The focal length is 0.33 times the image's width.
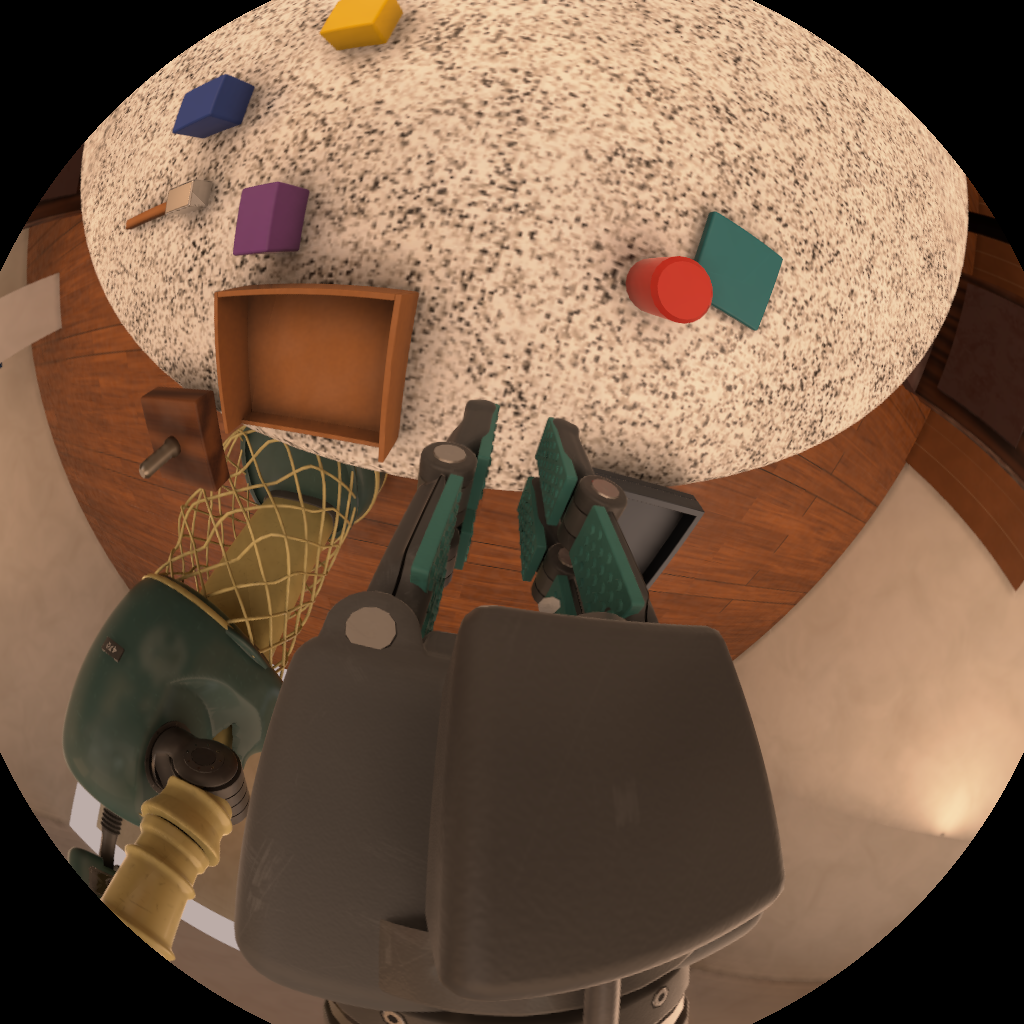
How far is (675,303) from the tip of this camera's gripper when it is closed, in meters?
0.177

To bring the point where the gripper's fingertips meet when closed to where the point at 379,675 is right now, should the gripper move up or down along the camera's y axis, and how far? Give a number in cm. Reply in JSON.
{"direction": "down", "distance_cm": 3.4}

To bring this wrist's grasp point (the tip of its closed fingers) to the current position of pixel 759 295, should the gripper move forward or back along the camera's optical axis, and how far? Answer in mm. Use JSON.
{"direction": "forward", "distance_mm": 67}

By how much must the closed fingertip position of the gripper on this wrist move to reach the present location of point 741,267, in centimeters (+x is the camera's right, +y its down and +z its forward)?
(19.7, -19.7, 5.4)

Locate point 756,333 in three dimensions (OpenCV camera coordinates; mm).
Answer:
(234, -170, 235)

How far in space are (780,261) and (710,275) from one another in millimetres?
85

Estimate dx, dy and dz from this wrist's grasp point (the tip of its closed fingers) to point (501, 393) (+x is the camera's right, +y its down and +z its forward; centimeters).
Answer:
(-0.8, -9.3, 15.3)

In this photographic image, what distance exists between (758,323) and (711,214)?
107 mm

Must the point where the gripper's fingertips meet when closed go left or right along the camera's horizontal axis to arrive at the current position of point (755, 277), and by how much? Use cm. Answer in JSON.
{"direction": "right", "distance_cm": 21.4}

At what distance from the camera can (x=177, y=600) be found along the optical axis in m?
0.401

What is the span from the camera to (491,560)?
152.9 centimetres

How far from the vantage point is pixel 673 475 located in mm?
340

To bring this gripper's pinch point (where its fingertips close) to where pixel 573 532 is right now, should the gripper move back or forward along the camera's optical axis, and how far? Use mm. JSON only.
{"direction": "back", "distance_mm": 33}

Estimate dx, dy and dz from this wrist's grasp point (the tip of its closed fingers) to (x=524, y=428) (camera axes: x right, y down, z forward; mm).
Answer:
(13, -66, 175)

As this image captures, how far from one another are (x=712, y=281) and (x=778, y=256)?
8.4 cm

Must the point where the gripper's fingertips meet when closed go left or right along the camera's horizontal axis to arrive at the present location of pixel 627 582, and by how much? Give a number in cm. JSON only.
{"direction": "right", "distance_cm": 2.7}

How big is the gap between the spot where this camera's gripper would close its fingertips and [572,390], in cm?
18.7

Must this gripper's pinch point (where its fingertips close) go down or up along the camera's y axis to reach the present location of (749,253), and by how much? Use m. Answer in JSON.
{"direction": "up", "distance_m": 0.209}

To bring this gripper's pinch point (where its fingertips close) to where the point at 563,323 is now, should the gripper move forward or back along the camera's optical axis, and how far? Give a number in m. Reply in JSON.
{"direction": "forward", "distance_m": 0.113}

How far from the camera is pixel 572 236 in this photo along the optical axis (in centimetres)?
20.1
